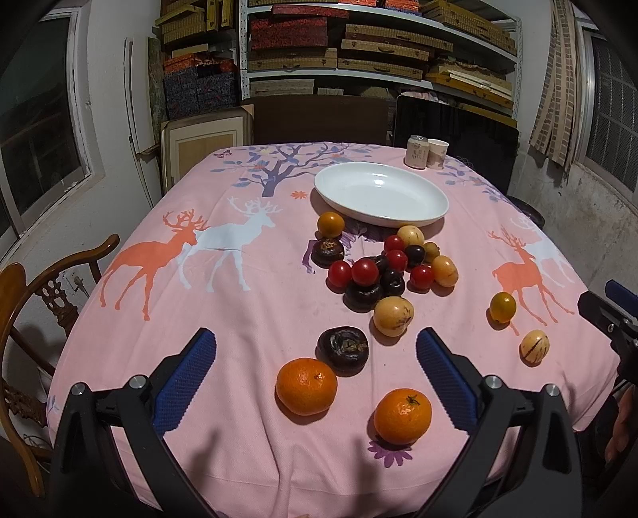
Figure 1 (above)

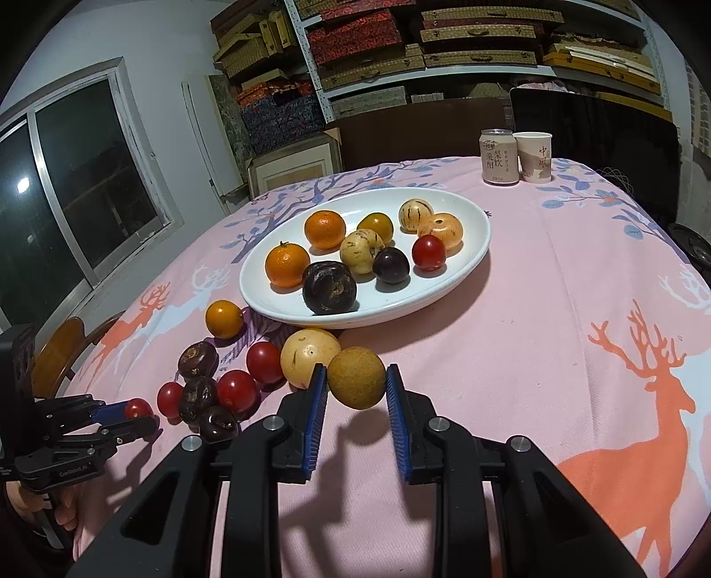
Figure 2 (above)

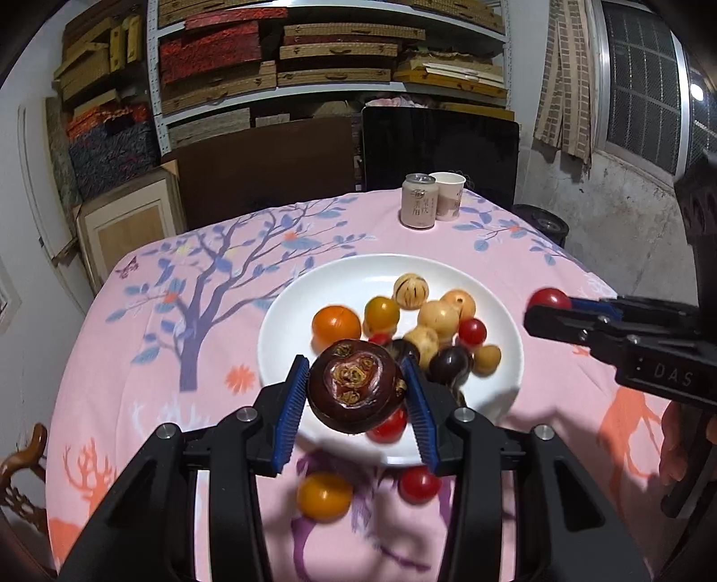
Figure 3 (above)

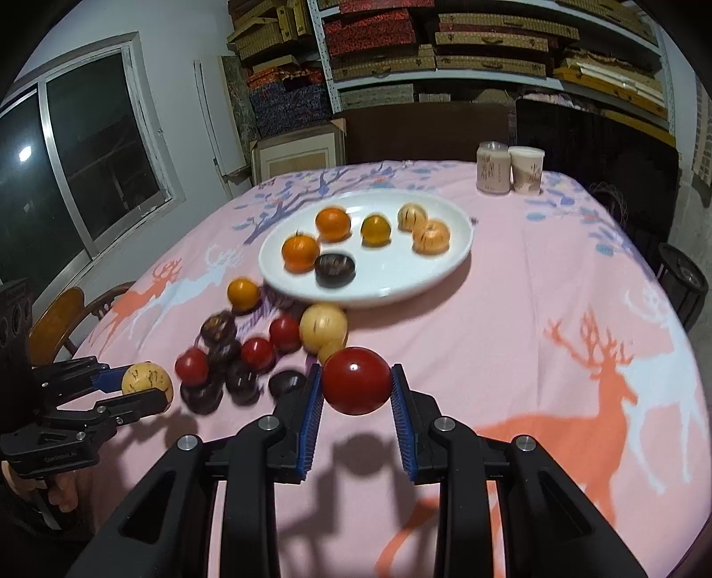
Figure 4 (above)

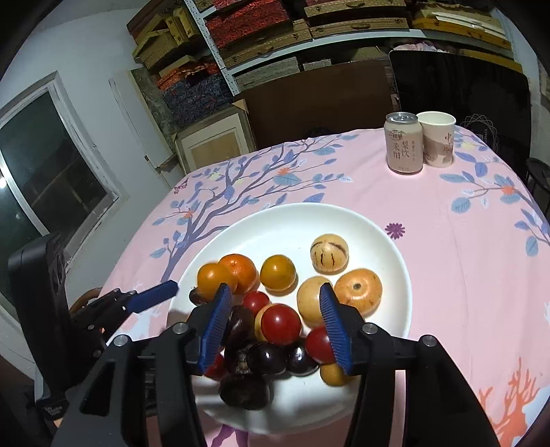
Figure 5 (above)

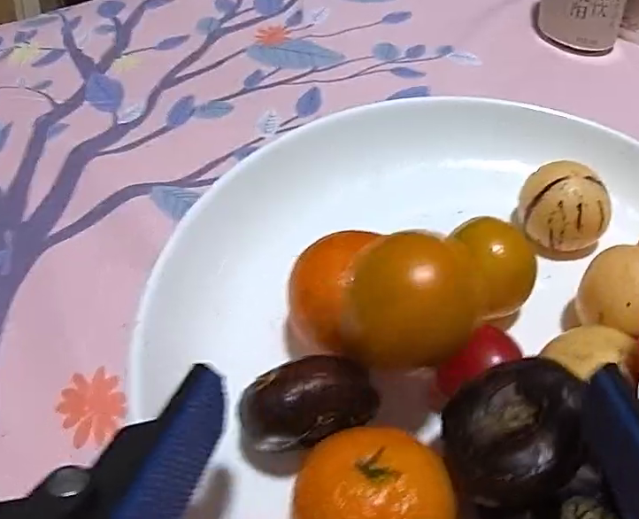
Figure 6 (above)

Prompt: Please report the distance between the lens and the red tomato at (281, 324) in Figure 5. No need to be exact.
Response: Roughly 14 cm

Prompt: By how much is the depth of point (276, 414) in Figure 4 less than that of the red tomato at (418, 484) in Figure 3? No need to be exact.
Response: 7 cm

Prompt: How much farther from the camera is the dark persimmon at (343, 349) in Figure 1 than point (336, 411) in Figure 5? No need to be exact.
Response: 9 cm

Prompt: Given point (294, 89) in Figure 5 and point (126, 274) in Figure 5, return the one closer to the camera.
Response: Point (126, 274) in Figure 5

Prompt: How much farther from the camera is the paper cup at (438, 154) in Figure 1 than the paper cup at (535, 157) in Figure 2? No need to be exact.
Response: 28 cm

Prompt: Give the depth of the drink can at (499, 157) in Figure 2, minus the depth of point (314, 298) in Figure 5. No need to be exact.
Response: 18 cm

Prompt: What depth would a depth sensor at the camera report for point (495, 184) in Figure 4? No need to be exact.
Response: Roughly 42 cm

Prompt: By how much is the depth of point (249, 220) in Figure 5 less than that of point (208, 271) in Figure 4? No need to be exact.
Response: 10 cm

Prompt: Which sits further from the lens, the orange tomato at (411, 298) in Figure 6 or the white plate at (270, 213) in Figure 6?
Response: The white plate

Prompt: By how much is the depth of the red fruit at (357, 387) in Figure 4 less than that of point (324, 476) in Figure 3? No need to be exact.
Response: 5 cm

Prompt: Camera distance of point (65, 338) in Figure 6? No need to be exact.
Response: Roughly 21 cm

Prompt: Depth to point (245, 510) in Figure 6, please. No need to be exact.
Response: Roughly 15 cm

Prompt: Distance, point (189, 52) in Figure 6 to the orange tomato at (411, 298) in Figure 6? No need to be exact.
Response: Roughly 29 cm

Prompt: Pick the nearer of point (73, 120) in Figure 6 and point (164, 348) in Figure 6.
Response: Point (164, 348) in Figure 6

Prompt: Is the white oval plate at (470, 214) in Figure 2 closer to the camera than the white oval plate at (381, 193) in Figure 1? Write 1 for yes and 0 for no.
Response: 1

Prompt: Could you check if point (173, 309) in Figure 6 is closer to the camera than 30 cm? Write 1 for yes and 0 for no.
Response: 1

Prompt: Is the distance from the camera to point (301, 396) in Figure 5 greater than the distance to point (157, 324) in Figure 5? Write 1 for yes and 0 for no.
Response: 0

